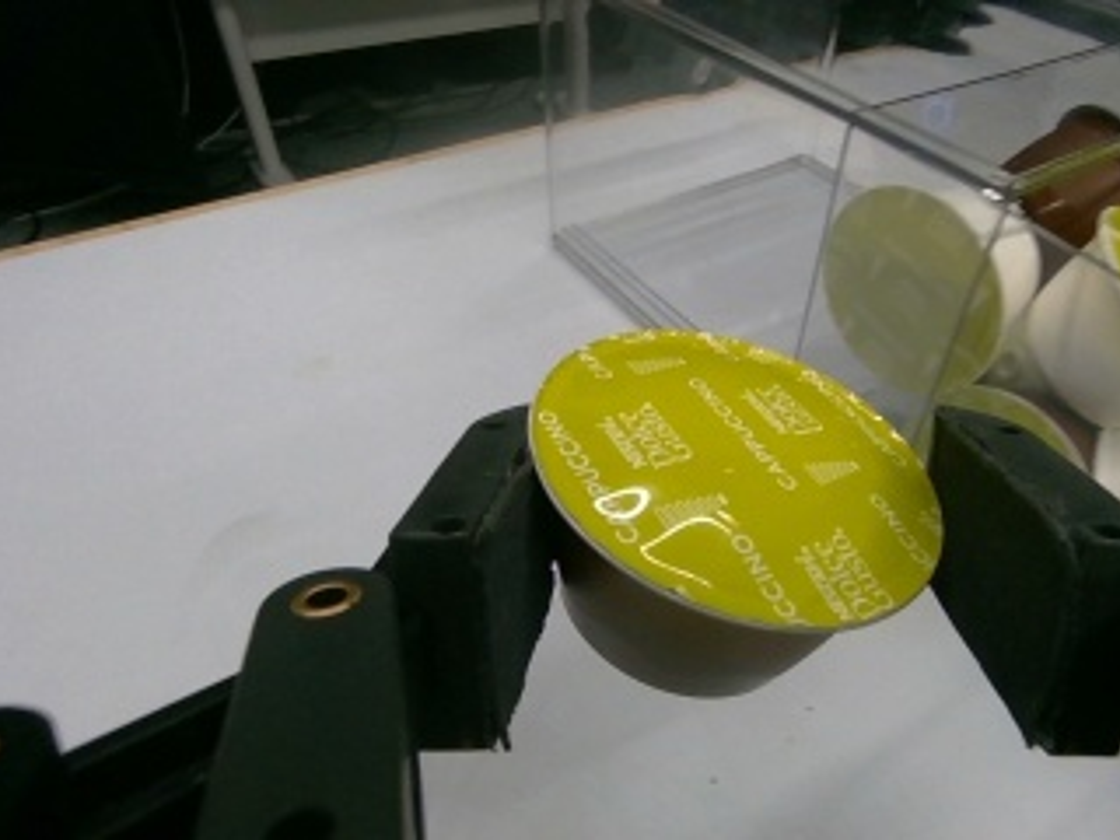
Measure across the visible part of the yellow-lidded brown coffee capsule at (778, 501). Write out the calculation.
Physical size ≈ 5.3 cm
Endpoints: (542, 383), (930, 577)
Apparent size = √((930 - 542)² + (577 - 383)²) = 434 px
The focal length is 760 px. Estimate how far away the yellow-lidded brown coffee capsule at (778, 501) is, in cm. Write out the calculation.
Distance = focal length · physical size / apparent size = 760 · 5.3 / 434 = 9.3 cm
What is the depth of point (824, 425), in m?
0.110
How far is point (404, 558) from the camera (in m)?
0.071
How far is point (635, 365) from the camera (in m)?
0.113
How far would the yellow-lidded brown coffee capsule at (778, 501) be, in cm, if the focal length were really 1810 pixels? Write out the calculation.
Distance = focal length · physical size / apparent size = 1810 · 5.3 / 434 = 22.1 cm
